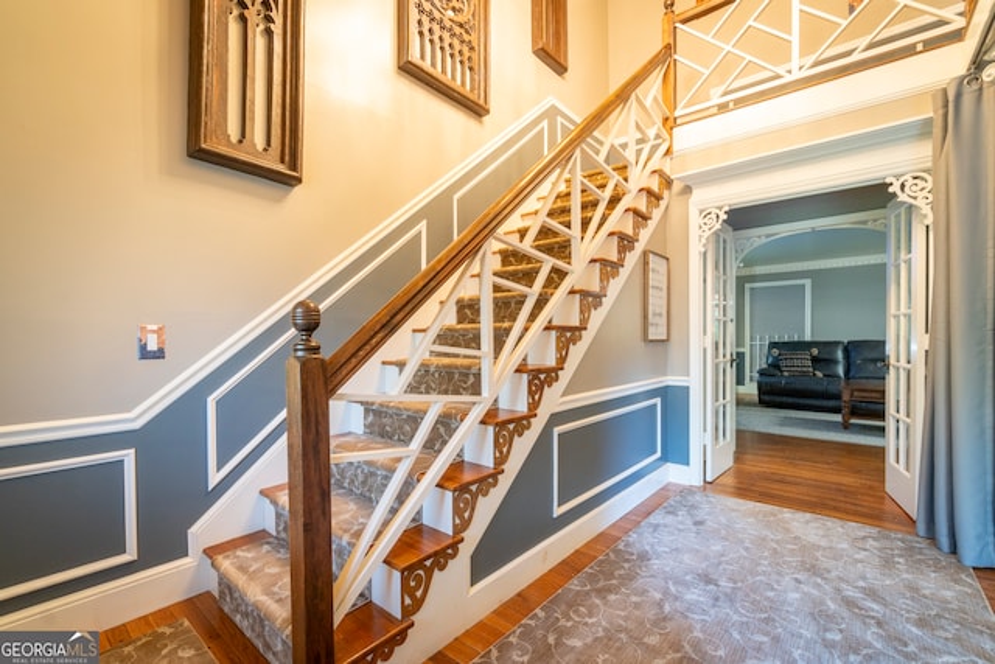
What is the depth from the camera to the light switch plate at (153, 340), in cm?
168.5
